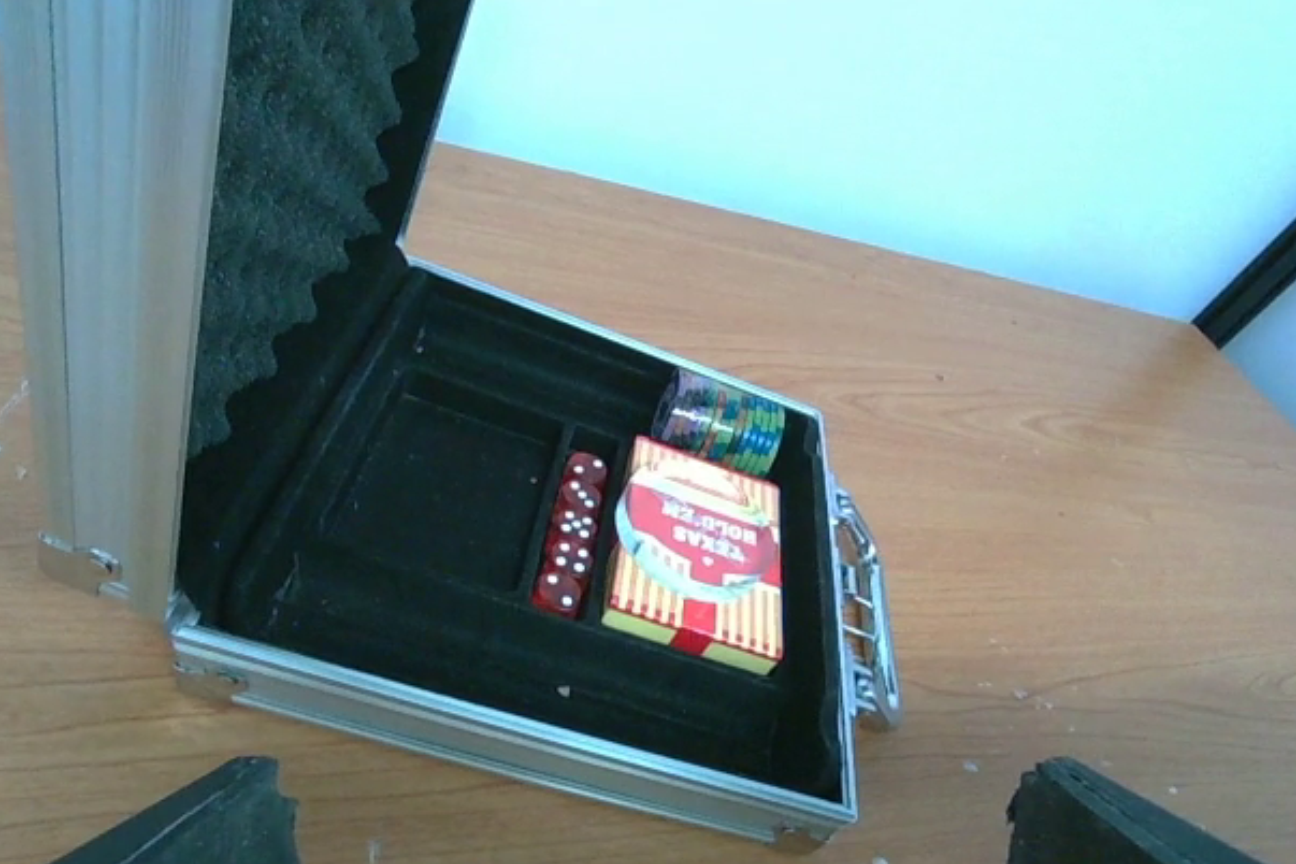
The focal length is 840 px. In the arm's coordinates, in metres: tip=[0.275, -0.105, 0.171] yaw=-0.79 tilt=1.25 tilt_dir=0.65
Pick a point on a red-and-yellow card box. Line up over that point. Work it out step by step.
Red-and-yellow card box: pixel (695, 585)
Where the gripper would land: below the picture
Gap right in the picture ≈ 0.064 m
Gap up in the picture ≈ 0.152 m
Picture right, in the arm's axes = (cos(yaw), sin(yaw)) = (cos(-0.79), sin(-0.79)) = (0.704, -0.710)
Picture up, in the arm's axes = (-sin(yaw), cos(yaw)) = (0.710, 0.704)
Move = gap right × picture right + gap up × picture up = 0.064 × (0.704, -0.710) + 0.152 × (0.710, 0.704) = (0.153, 0.062) m
New position = tip + move = (0.275, -0.105) + (0.153, 0.062) = (0.428, -0.043) m
Distance to move = √(0.153² + 0.062²) = 0.165 m
Lined up already (within 0.02 m)? 0.165 ≥ 0.02, so no
